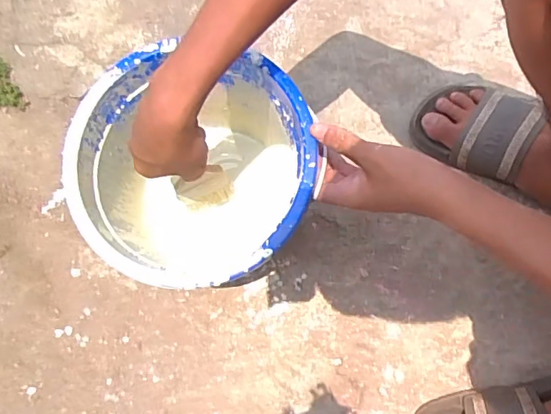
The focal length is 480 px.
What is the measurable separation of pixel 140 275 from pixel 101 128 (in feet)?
0.497

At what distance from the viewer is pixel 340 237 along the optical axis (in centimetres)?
62.1

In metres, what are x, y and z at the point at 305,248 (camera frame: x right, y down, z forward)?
(0.039, 0.054, 0.618)

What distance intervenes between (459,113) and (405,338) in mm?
292

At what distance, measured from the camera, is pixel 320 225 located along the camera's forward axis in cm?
62.8

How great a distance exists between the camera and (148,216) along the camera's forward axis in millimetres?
544

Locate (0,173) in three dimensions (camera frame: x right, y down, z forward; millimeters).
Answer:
(-364, -45, 636)

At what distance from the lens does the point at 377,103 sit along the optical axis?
649mm

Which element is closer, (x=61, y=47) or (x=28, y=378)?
(x=28, y=378)

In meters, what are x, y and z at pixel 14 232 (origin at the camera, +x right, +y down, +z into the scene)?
(-0.337, 0.033, 0.622)

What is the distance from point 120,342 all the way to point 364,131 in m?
0.415

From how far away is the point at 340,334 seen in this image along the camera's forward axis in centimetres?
59.3

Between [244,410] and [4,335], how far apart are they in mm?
313

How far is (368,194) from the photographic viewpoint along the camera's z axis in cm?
40.2

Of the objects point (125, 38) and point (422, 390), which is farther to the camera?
point (125, 38)

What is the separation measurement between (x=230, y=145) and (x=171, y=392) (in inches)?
12.30

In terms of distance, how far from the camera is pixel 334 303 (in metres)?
0.600

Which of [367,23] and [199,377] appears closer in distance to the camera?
[199,377]

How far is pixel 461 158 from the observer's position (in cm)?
60.0

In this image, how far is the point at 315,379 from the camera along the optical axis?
58.3 centimetres

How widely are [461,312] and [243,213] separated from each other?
0.295 meters
